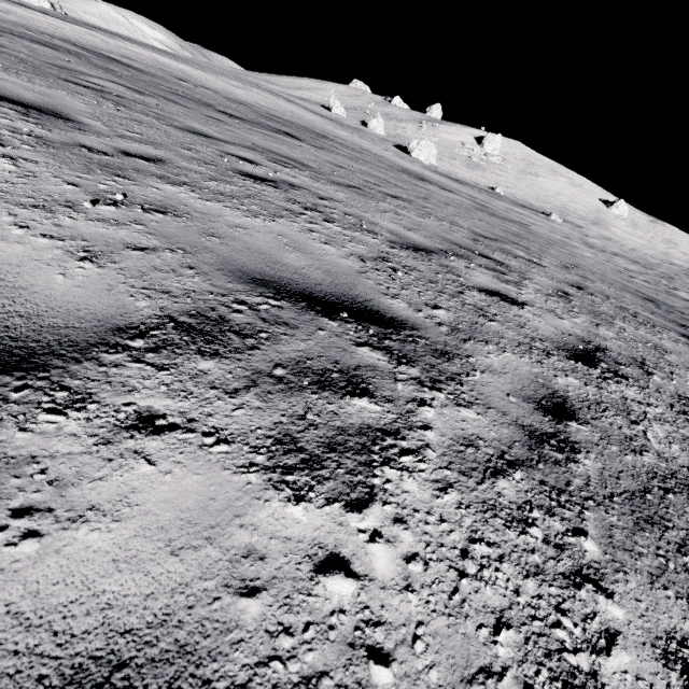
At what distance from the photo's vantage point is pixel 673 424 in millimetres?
2430

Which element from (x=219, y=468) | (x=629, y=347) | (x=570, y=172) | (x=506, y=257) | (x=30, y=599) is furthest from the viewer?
(x=570, y=172)

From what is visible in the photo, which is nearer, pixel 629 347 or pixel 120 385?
pixel 120 385

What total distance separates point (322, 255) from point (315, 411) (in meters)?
1.81

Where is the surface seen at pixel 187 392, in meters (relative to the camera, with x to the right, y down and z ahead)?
(-0.55, 0.17, 1.22)

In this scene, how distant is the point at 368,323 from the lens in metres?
2.09

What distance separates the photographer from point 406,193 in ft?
30.3

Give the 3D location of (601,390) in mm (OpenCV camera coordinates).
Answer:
(1863, 332, 2500)

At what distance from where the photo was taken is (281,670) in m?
0.72

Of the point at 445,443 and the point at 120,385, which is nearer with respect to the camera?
the point at 120,385

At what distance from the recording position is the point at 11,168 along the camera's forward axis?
2.21 metres

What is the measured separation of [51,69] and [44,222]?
718 centimetres

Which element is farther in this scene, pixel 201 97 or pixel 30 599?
pixel 201 97

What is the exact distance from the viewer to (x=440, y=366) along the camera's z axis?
1.95 meters

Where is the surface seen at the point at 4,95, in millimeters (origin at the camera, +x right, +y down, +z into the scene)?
(-3466, -2543, 3516)

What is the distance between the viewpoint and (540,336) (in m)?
3.08

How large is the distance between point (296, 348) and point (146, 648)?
3.63 feet

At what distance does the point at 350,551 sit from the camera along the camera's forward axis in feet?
3.13

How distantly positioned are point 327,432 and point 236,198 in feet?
9.31

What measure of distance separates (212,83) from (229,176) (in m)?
20.3

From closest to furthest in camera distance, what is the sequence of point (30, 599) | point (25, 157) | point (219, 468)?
point (30, 599), point (219, 468), point (25, 157)

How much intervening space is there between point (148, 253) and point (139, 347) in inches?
31.8

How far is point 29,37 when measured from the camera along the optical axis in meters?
9.19
